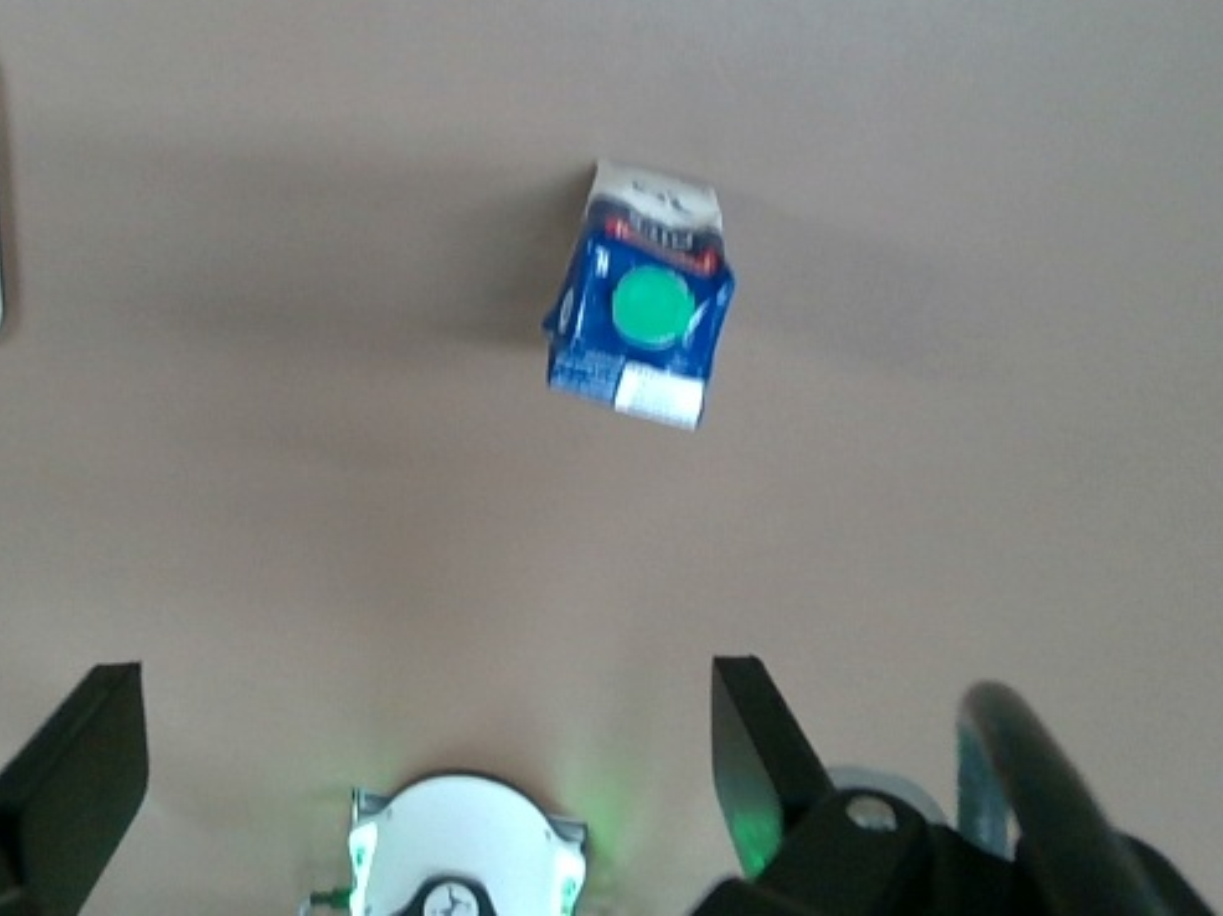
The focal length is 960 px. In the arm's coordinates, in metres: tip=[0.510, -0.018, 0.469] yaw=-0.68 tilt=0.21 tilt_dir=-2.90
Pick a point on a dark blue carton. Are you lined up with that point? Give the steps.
Dark blue carton: at (631, 326)
Where the gripper would land: (560, 212)
Error right in the image ≈ 0.041 m
Error up in the image ≈ -0.017 m
Image right, in the arm's axes = (cos(yaw), sin(yaw)) = (cos(-0.68), sin(-0.68)) = (0.778, -0.629)
Image up, in the arm's axes = (-sin(yaw), cos(yaw)) = (0.629, 0.778)
Move = error right × image right + error up × image up = 0.041 × (0.778, -0.629) + (-0.017) × (0.629, 0.778) = (0.021, -0.039) m
Target = tip + move = (0.510, -0.018) + (0.021, -0.039) = (0.531, -0.057) m
Length of the move = √(0.021² + (-0.039)²) = 0.044 m
Lined up (within 0.02 m)? 0.044 ≥ 0.02, so no
